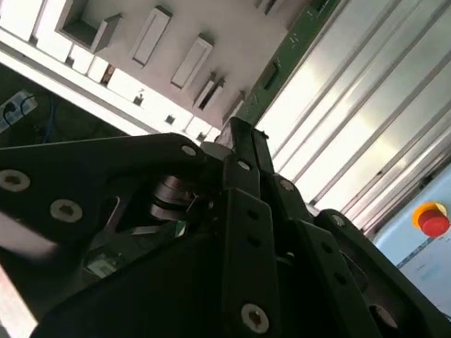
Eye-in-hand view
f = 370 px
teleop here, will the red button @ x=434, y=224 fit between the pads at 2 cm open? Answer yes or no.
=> No.
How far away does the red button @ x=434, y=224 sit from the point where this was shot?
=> 38.7 cm.
